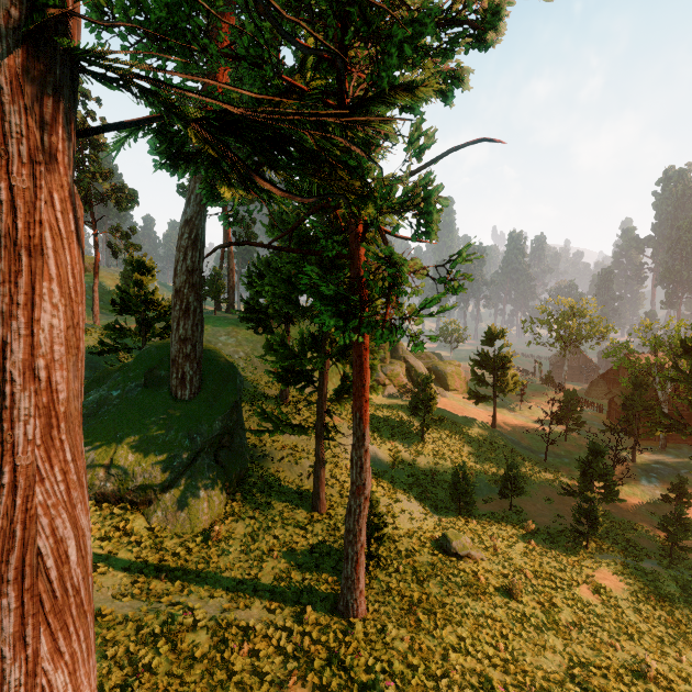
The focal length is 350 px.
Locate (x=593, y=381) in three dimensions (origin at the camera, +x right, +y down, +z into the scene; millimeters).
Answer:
(41022, 5935, 58154)

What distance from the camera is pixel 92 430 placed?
15771mm

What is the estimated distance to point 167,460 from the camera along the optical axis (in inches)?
613

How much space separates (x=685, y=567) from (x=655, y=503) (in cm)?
881

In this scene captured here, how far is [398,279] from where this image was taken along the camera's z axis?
25.3 ft

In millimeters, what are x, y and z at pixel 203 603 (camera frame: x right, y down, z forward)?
(-4736, 8587, 11682)

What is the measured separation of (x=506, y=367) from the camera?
3583 cm

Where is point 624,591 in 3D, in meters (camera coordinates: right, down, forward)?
(13.98, 12.33, 17.59)

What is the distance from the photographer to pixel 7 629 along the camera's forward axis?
14.1 ft

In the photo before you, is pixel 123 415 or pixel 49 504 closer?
pixel 49 504

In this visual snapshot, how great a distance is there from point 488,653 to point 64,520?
1425 centimetres

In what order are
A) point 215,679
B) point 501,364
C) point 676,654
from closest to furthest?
point 215,679, point 676,654, point 501,364

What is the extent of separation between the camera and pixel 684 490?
27000 millimetres

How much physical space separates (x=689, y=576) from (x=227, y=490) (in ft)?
91.5

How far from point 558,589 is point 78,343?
21749 millimetres

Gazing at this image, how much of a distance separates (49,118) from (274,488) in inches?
726

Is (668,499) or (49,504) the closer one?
(49,504)

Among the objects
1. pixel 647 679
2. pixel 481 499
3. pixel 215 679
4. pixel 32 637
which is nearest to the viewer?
pixel 32 637

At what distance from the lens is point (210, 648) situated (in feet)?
32.1

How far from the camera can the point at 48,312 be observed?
4.48 metres

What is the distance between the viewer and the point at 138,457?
15.2m

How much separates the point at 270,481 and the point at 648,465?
37.4 metres
